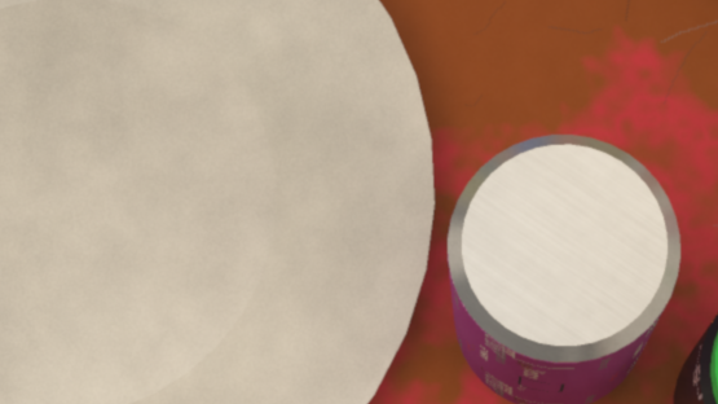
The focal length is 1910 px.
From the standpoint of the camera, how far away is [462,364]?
653 mm

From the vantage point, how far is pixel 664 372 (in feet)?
2.124

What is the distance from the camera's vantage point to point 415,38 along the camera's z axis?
0.680m

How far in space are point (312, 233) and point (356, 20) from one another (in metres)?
0.076

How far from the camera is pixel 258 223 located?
0.665m

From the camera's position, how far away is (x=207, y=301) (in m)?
0.660

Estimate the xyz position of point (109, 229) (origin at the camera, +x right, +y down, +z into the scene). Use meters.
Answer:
(-0.087, 0.010, 0.668)

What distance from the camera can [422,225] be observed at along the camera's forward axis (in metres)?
0.645

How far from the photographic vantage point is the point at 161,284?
2.172 feet

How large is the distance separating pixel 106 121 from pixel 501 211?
19.1 cm

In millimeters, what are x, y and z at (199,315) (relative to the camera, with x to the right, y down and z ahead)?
(-55, 39, 659)

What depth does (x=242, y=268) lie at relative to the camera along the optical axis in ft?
2.170
